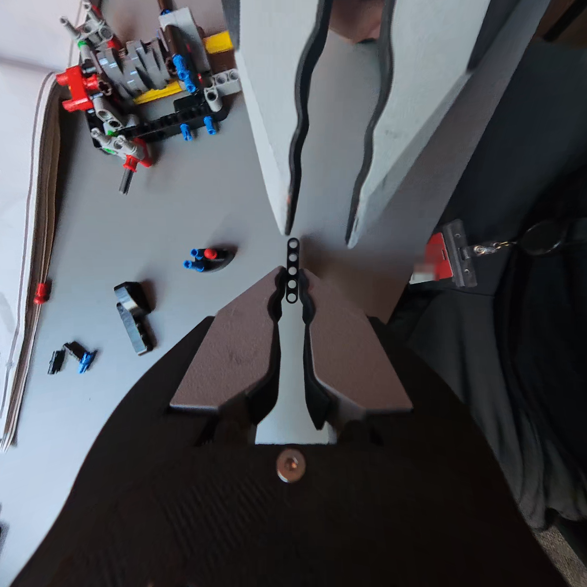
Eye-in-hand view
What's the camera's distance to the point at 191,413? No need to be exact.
6 cm

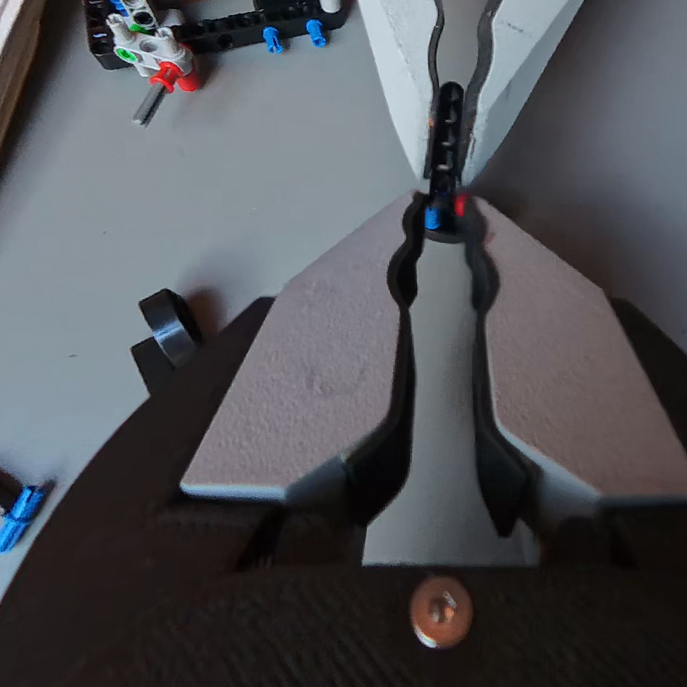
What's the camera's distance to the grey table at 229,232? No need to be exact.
18 cm

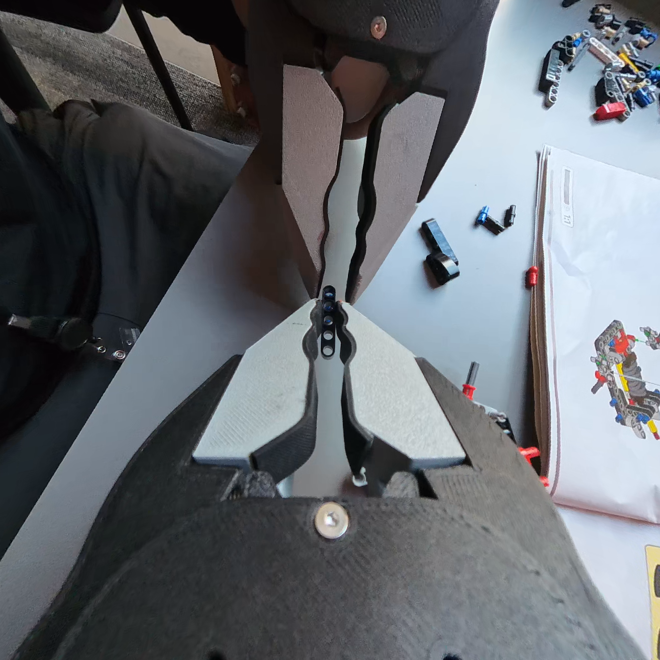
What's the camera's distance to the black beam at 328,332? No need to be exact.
14 cm

